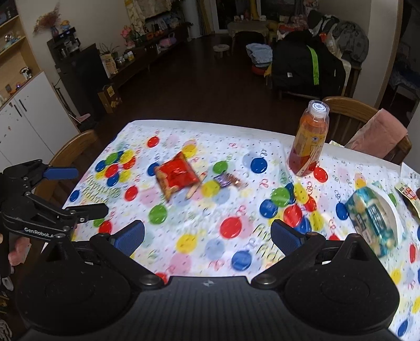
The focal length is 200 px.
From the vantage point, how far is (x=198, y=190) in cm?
45.8

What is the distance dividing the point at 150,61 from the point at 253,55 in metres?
1.689

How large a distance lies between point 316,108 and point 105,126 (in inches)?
86.97

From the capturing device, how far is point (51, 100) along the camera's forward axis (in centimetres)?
140.0

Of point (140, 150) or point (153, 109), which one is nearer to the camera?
point (140, 150)

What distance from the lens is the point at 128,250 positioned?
0.096m

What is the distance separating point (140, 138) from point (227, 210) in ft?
1.236

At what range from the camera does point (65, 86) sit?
5.789 ft

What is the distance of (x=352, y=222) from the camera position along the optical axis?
1.138 feet

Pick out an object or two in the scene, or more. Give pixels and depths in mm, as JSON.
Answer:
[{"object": "juice bottle", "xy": [309, 142], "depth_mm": 359}, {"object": "thin stick snack", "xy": [195, 188], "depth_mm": 464}, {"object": "teal tissue pack", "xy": [372, 220], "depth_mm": 276}, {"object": "red snack bag", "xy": [176, 174], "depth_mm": 434}, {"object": "small purple wrapper", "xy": [227, 181], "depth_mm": 452}]

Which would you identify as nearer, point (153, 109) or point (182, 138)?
point (182, 138)

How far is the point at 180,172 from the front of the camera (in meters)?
0.434

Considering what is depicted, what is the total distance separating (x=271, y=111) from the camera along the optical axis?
68.07 inches

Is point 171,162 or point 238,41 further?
point 238,41

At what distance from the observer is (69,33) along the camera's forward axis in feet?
4.637

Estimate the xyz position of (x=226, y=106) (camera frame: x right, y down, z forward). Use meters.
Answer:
(0.180, -0.675, 1.850)

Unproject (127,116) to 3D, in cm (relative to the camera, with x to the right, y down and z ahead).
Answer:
(-90.5, -65.5, 200.7)

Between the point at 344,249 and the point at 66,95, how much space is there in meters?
2.728
